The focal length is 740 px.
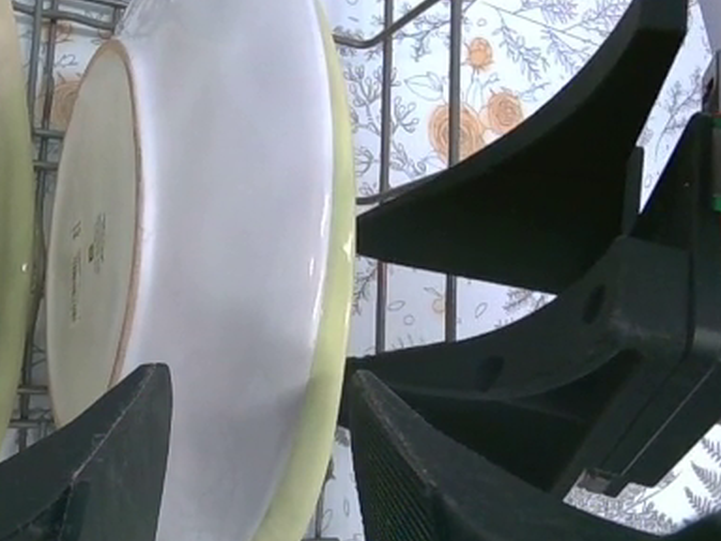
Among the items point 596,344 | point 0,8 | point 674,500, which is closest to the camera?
point 596,344

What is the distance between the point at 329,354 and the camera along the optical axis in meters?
0.154

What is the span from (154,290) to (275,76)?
57 mm

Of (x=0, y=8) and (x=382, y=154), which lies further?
(x=382, y=154)

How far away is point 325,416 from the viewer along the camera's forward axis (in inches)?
6.24

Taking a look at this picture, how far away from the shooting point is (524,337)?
0.524ft

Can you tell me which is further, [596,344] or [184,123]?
[184,123]

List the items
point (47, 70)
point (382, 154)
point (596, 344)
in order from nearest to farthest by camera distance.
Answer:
point (596, 344) → point (47, 70) → point (382, 154)

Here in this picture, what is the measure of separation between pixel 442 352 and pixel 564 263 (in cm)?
7.9

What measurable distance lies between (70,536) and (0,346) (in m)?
0.241

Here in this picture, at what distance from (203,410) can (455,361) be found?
0.193 ft

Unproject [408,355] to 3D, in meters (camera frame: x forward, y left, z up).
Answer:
(0.185, -0.011, -0.021)

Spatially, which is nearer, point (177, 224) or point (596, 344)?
point (596, 344)

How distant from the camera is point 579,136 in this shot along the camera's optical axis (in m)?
0.203

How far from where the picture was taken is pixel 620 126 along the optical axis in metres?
0.198

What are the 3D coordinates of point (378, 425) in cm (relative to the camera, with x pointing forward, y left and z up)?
(11.2, -0.3, -2.4)

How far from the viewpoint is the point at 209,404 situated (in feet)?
0.537

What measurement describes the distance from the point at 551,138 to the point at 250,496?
12.2 centimetres

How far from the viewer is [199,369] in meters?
0.164

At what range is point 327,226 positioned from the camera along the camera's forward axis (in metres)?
0.151

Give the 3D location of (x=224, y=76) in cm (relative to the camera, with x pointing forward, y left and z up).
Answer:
(17.0, 3.2, 4.5)

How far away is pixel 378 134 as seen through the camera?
0.422 m

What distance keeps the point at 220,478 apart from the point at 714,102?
138mm
